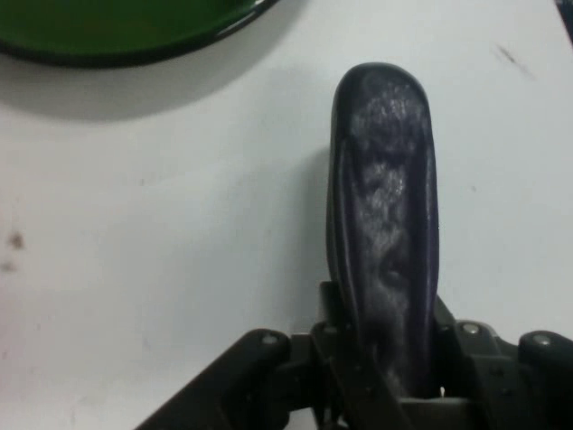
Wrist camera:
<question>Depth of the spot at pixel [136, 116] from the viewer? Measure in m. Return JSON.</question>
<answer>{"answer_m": 0.253}</answer>
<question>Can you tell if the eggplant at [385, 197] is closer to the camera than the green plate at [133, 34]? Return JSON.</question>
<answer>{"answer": true}</answer>
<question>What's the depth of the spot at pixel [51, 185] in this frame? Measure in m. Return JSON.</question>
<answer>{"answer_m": 0.246}</answer>
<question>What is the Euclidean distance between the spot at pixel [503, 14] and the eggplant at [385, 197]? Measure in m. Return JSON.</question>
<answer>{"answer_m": 0.161}</answer>
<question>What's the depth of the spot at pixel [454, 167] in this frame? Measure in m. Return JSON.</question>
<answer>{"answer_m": 0.256}</answer>
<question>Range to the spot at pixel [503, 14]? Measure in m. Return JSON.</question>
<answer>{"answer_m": 0.269}</answer>
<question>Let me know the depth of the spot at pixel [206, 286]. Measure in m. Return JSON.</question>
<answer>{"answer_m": 0.241}</answer>
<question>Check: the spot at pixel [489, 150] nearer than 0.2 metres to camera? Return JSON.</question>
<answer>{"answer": false}</answer>
